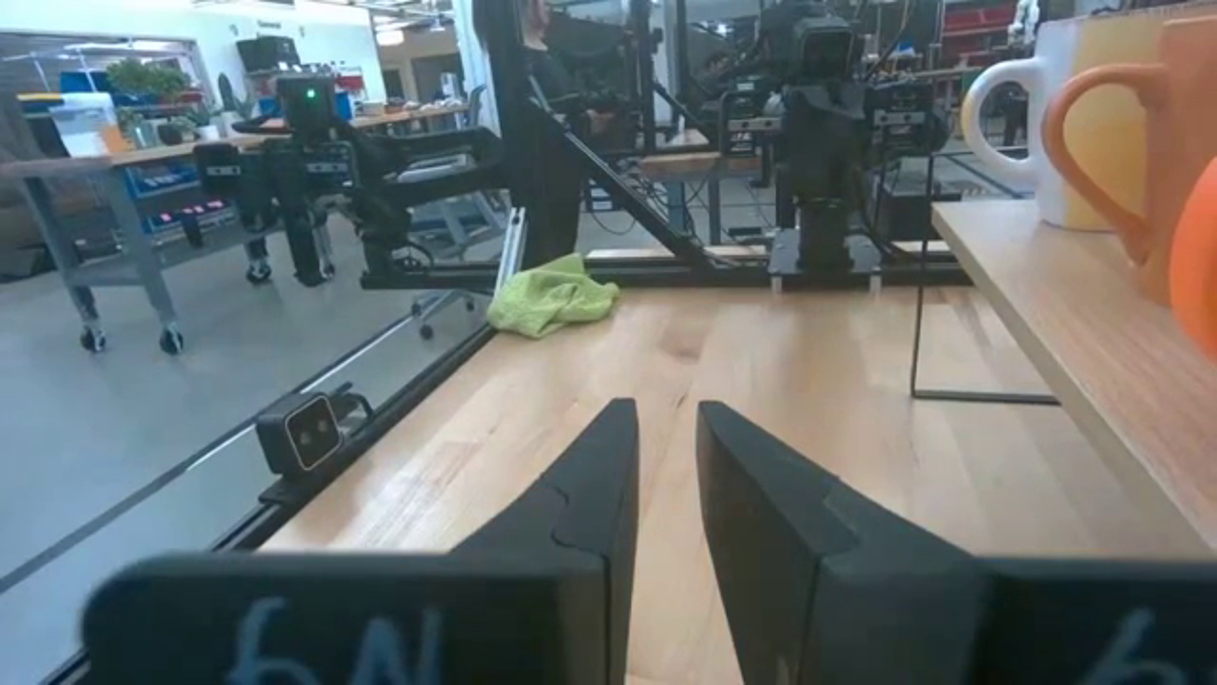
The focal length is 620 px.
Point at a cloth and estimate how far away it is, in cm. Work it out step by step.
Pixel: (552, 297)
Edges: (489, 316), (597, 283)
Span in pixels = √((597 − 489)² + (316 − 283)²) = 113 px
Real span ≈ 12.9 cm
Distance = focal length × real span / span in pixels = 620 × 12.9 / 113 = 70.8 cm
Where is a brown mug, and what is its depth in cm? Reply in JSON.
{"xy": [1172, 84], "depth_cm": 20.9}
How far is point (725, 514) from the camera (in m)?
0.09
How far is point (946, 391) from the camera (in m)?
0.48
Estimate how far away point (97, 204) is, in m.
3.45
